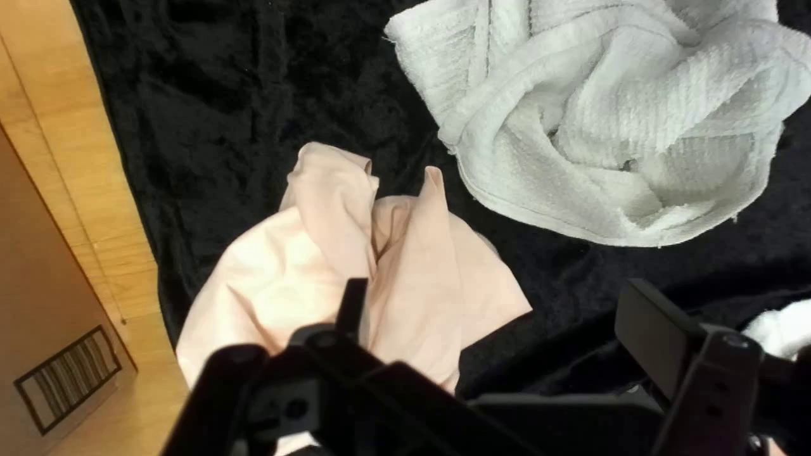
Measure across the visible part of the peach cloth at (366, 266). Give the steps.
Actual size ~ 17.4 cm
Edges: (218, 263), (509, 270)
Size in the image = sqrt((509 - 218)**2 + (270 - 263)**2) = 291 px
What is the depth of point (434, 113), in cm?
28.1
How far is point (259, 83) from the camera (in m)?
0.299
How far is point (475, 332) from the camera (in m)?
0.304
